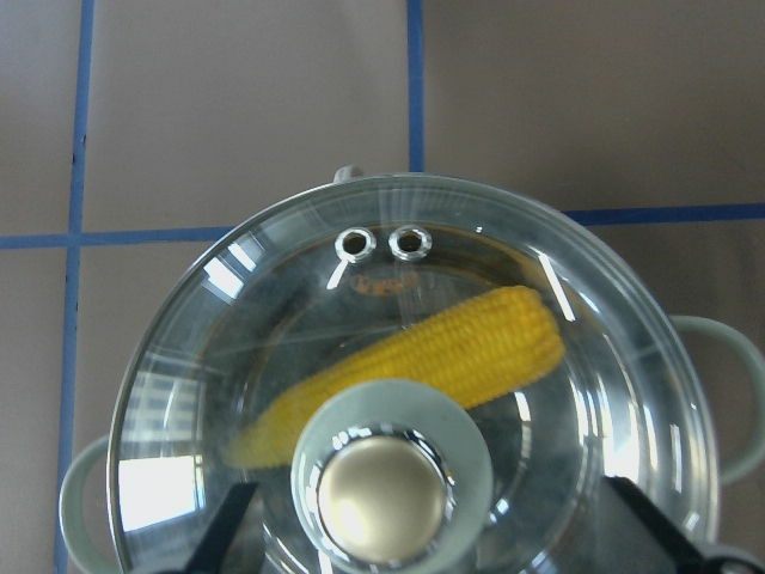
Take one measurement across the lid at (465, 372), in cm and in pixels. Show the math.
Physical span ≈ 23.0 cm
Endpoints: (127, 374), (694, 372)
Apparent span = sqrt((694 - 127)^2 + (374 - 372)^2) = 567 px
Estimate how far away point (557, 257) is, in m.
0.230
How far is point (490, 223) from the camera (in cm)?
23.7
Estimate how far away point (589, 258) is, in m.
0.224
